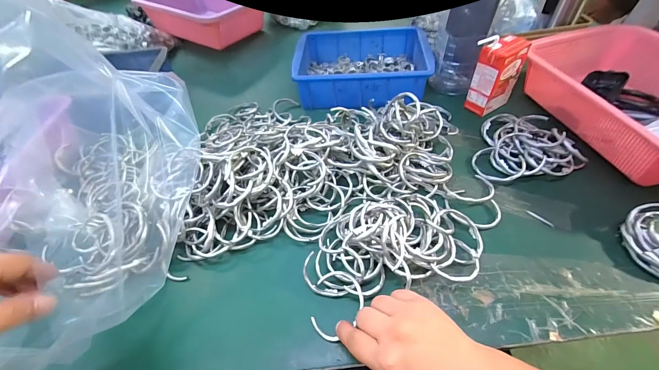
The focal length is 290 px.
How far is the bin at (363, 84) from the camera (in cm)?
55.6
